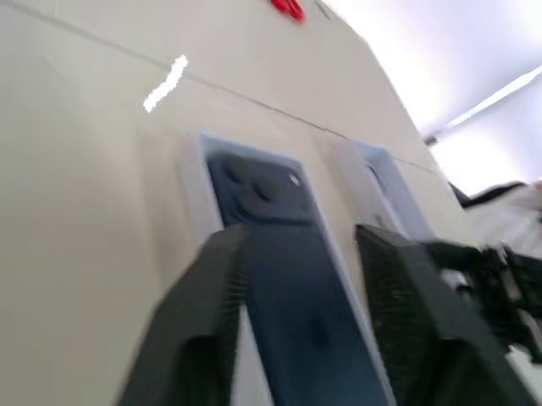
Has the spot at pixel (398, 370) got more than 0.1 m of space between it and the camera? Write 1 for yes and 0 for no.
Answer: 0
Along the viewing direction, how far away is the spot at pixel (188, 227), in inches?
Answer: From the viewpoint of this photo, the spot at pixel (188, 227) is 6.7 in away.
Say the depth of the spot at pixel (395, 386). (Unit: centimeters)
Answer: The distance between the lens and the spot at pixel (395, 386) is 7.6 cm.
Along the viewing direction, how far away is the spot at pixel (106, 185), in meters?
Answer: From the viewpoint of this photo, the spot at pixel (106, 185) is 0.150 m away.
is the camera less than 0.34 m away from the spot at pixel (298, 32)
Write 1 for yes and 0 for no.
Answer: 0
